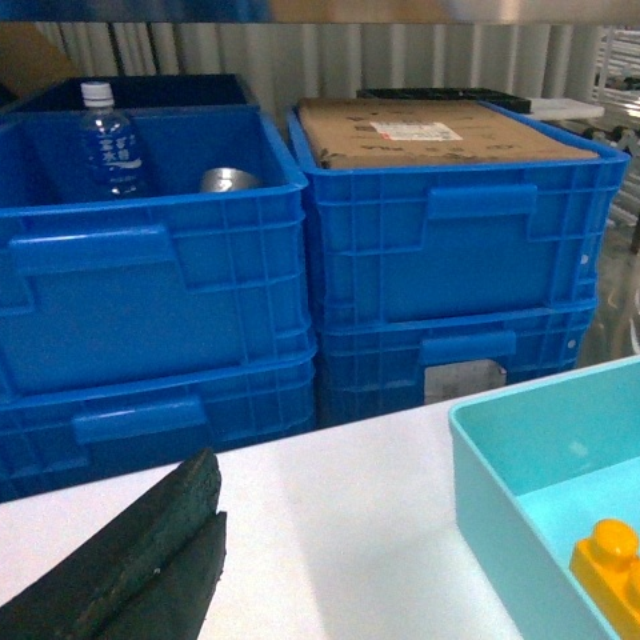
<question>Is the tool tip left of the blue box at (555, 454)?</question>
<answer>Yes.</answer>
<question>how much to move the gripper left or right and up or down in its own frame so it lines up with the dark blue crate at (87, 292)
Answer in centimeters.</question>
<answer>Move 24.3 cm to the left and 11.2 cm down.</answer>
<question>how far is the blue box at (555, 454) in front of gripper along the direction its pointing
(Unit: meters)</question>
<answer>Something like 0.230 m.</answer>
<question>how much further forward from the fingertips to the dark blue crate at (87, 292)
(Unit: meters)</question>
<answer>Looks like 0.297 m.</answer>
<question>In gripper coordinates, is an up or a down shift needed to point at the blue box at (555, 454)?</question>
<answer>For pointing at the blue box at (555, 454), the required vertical shift in the gripper's frame is down.</answer>
